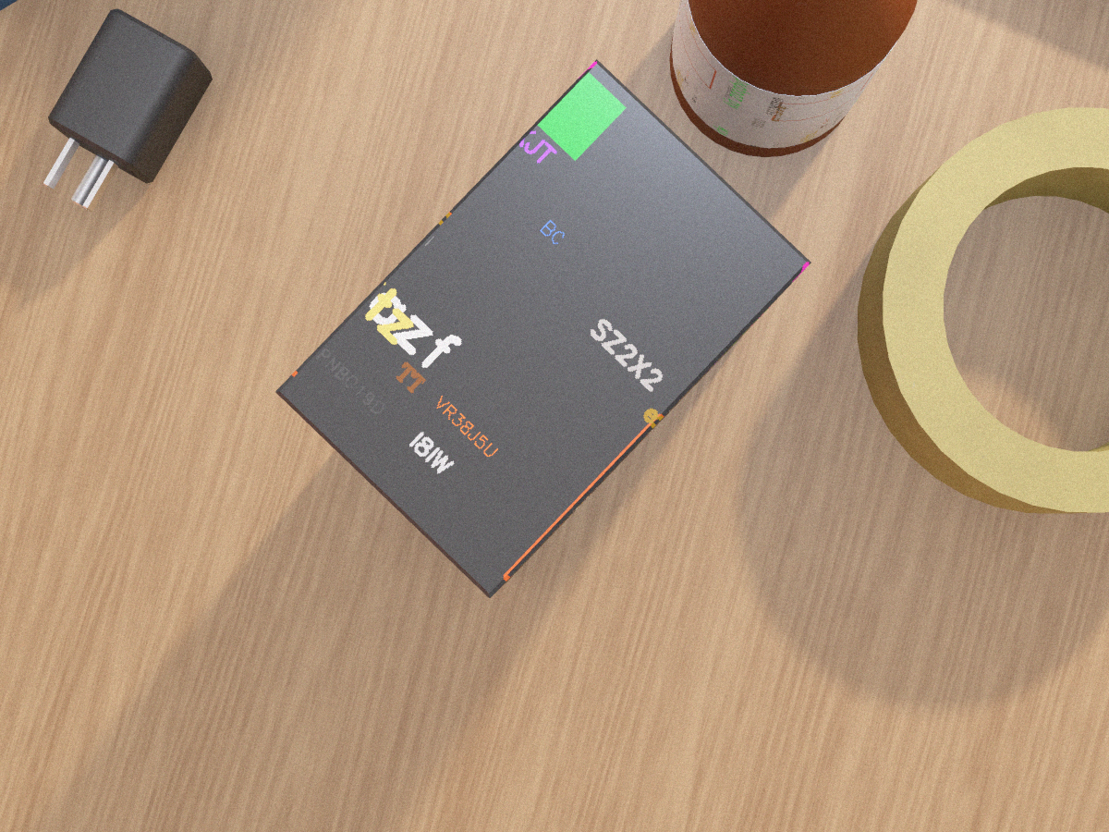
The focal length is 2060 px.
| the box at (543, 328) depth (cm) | 43.3 |
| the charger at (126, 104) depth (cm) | 56.4 |
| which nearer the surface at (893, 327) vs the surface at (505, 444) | surface at (505, 444) |
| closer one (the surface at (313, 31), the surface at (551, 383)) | surface at (551, 383) |
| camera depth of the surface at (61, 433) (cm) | 59.3 |
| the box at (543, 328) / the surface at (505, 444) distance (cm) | 2.6 |
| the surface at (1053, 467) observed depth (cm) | 54.3 |
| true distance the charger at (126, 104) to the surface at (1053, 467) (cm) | 26.9 |
